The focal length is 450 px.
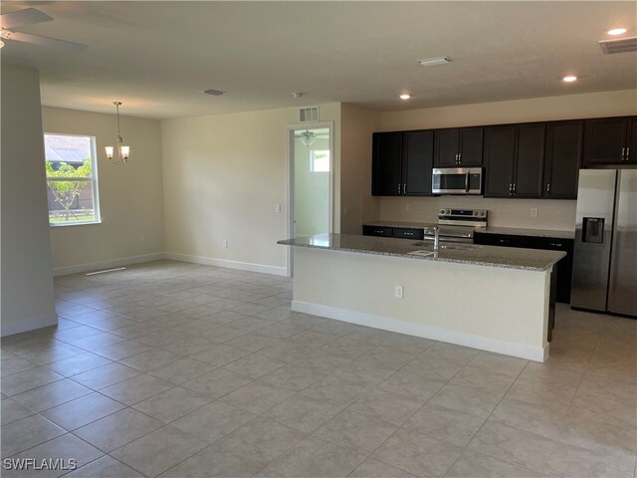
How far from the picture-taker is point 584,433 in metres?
2.69

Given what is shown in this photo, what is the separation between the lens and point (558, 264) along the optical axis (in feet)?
18.0

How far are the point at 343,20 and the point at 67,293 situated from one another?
5.22 meters

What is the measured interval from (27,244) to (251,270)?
3558 mm

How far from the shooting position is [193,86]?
516cm

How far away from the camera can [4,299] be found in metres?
4.37

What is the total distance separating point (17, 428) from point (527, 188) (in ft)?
19.1

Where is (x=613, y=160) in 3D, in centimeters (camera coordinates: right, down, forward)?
(348, -92, 530)

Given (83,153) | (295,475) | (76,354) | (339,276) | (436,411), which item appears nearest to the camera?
(295,475)

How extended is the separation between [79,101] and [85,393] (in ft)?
15.2

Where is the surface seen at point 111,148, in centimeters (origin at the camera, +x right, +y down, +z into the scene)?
(-316, -138, 689)

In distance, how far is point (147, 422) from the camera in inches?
111

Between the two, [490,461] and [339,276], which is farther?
[339,276]

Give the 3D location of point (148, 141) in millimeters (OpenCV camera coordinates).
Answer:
(-3127, -1788, 8289)

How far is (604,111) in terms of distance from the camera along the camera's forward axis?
18.1 ft

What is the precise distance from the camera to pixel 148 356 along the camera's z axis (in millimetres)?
3916

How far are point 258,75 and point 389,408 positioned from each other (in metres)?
3.41

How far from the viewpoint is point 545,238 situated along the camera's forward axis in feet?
18.1

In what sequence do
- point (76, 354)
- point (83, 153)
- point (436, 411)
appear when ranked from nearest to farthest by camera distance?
point (436, 411) < point (76, 354) < point (83, 153)

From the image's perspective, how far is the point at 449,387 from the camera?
3.29 m

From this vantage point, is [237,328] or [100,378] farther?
[237,328]

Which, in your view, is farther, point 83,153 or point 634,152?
point 83,153

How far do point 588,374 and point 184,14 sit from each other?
12.9 ft
